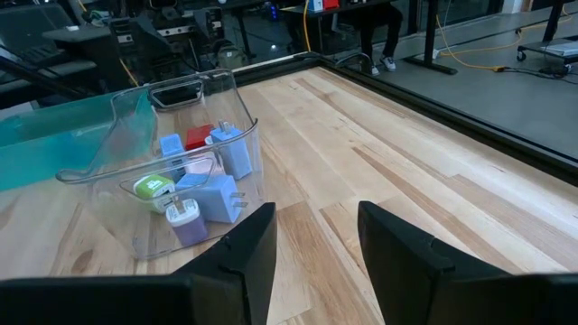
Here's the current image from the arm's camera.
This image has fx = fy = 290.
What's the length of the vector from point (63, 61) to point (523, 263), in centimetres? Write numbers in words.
One hundred forty-three centimetres.
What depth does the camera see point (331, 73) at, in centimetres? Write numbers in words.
Seventy-two centimetres.
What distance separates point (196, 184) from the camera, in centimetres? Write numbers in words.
Twenty-six centimetres.
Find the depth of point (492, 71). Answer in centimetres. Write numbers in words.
Two hundred eighty-five centimetres.
